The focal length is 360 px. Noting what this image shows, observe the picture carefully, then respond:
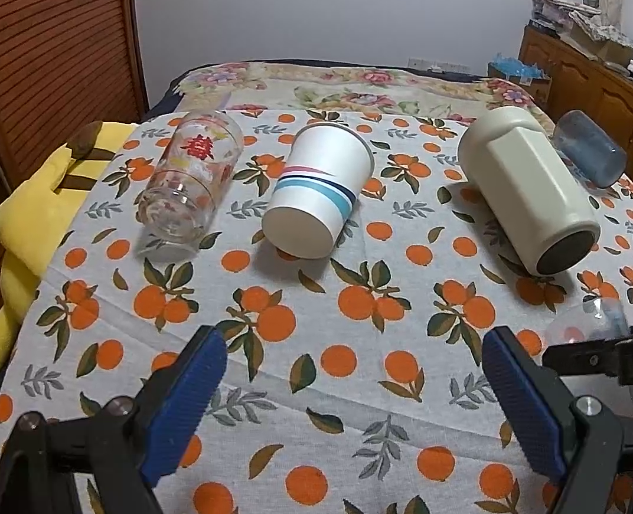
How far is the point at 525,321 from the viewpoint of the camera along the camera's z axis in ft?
0.729

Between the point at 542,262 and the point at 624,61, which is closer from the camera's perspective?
the point at 542,262

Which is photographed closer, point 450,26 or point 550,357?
point 550,357

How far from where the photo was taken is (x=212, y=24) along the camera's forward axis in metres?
1.722

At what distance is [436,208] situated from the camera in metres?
0.302

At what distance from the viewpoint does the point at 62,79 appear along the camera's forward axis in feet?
2.087

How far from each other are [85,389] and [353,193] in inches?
8.79

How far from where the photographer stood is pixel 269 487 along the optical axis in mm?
154

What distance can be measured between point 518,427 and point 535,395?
14 millimetres

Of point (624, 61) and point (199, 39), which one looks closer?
point (624, 61)

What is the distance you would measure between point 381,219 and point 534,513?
24.1cm

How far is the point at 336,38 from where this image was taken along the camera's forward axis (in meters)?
1.834

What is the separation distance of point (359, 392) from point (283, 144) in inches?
10.39

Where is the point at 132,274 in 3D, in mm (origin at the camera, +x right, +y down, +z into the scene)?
(-134, 15, 239)

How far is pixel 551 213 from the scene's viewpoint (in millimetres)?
211

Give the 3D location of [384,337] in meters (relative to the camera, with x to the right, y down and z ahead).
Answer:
(0.041, 0.049, 0.216)

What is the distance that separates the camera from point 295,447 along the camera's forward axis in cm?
16.9
